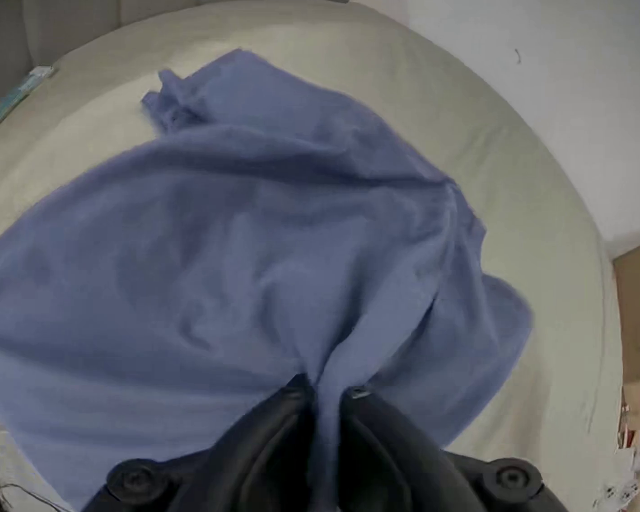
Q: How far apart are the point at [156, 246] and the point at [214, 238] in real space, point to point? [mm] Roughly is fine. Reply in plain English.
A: Looks like 35 millimetres.
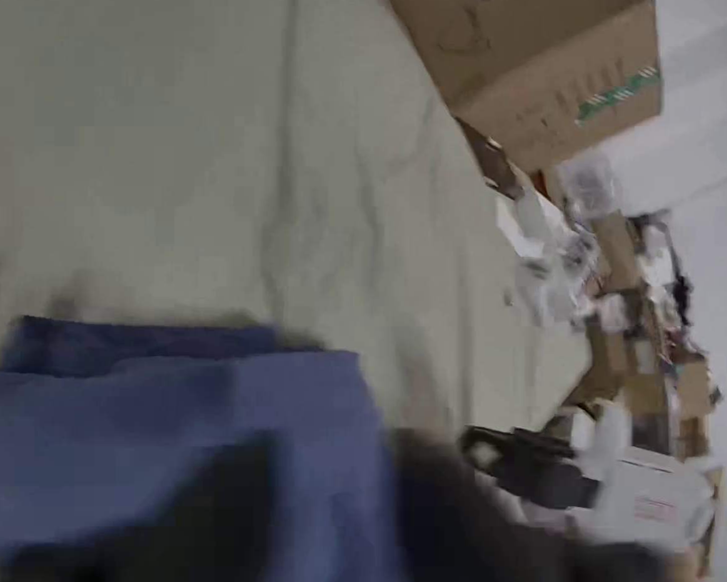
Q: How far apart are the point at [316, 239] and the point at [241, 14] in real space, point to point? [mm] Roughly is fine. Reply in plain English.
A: Looks like 273 millimetres.
